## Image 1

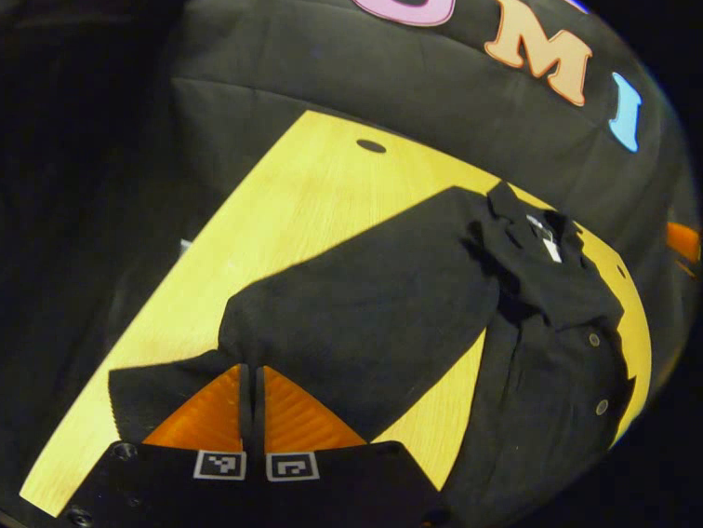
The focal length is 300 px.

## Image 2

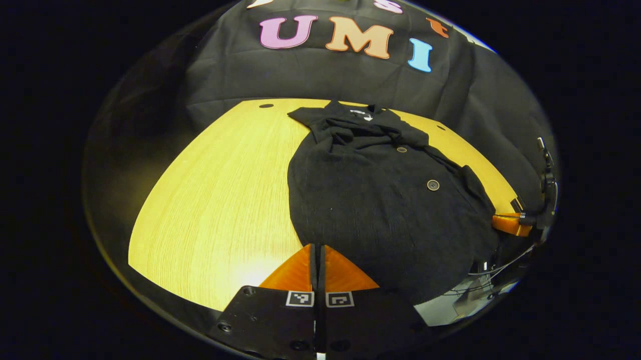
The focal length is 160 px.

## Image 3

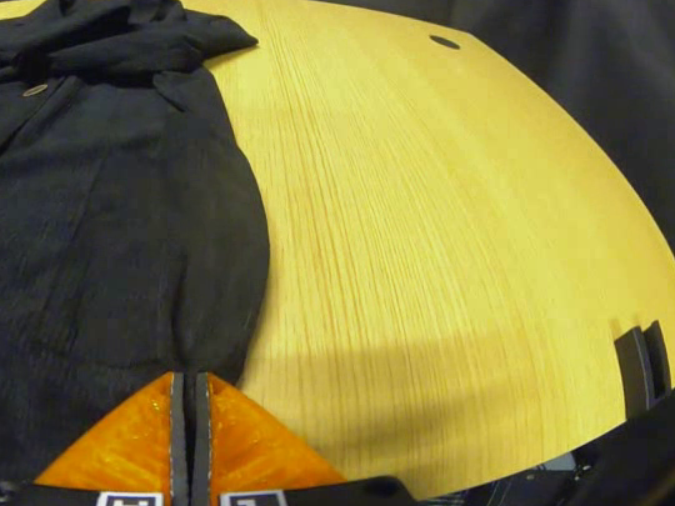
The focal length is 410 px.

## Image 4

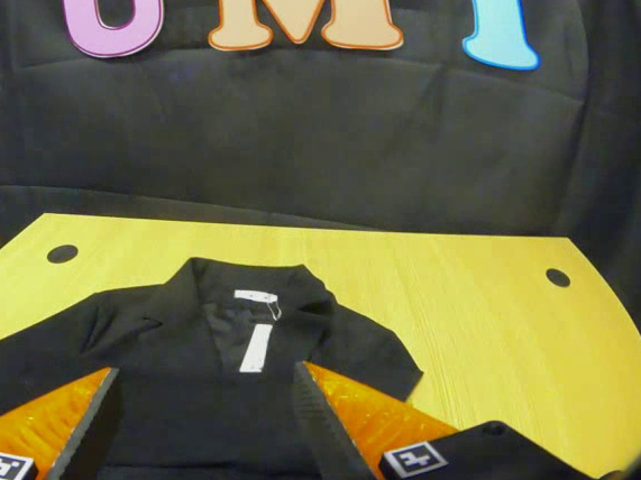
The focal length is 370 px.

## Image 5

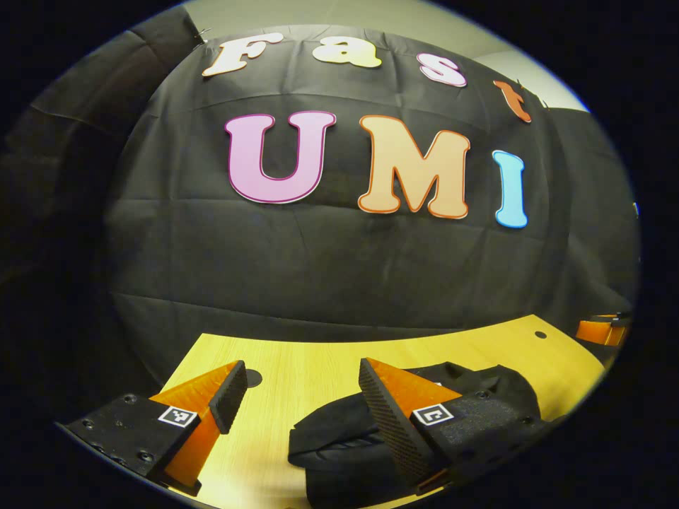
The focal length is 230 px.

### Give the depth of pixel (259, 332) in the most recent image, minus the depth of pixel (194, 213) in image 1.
-302 mm

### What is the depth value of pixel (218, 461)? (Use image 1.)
58 mm

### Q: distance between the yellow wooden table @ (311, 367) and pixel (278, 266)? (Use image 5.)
299 mm

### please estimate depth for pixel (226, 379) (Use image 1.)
113 mm

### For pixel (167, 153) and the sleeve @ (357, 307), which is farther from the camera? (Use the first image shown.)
Pixel (167, 153)

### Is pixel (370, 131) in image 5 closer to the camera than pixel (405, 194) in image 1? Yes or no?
No

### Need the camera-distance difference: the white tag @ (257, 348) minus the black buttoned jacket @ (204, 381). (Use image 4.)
57 mm

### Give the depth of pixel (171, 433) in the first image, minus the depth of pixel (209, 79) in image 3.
-231 mm

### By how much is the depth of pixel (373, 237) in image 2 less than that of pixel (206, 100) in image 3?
133 mm

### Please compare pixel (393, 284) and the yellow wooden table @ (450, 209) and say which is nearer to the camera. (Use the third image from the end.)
Pixel (393, 284)

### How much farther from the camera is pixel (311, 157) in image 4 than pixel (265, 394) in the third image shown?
574 mm

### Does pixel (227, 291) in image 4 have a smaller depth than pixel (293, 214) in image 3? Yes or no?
No

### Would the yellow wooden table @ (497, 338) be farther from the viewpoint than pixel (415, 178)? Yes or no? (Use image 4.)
No

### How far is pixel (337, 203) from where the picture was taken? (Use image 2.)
174 mm

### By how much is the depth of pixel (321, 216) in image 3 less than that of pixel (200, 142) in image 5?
240 mm

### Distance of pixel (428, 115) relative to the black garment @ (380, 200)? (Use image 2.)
881 mm

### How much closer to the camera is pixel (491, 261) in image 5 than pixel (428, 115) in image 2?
98 mm

